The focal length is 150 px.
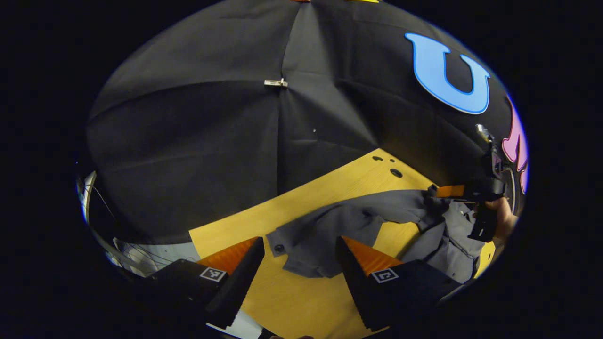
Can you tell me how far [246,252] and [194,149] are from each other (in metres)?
0.591

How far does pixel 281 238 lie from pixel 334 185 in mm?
211

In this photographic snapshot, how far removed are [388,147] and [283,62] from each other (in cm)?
64.3

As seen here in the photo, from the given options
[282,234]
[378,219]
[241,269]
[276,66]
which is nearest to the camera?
[241,269]

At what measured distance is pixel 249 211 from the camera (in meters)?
0.279

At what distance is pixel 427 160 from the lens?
45.3cm

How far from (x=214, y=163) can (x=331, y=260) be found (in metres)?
0.614

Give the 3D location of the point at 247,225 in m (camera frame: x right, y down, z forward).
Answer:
(-0.097, 0.111, 0.250)

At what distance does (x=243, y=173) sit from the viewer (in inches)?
27.25

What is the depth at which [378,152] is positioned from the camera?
60.9 cm

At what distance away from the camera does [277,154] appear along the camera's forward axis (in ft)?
2.379

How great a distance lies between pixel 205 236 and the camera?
0.685ft

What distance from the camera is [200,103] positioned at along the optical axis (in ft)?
1.390

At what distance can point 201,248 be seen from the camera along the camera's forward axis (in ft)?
0.612

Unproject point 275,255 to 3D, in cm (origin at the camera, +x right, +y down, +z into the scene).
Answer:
(-4.0, 15.3, 21.0)

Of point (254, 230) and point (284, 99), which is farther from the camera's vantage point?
point (284, 99)

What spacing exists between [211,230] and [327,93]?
2.310 ft

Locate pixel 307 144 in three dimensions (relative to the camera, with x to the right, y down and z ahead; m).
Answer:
(0.036, -0.157, 0.733)

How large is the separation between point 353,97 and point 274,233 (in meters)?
0.662

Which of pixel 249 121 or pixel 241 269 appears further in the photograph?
pixel 249 121

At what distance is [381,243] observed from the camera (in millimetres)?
237

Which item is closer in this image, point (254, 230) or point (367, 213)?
point (254, 230)

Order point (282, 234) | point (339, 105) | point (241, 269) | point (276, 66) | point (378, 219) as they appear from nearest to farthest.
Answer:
point (241, 269) → point (282, 234) → point (378, 219) → point (276, 66) → point (339, 105)
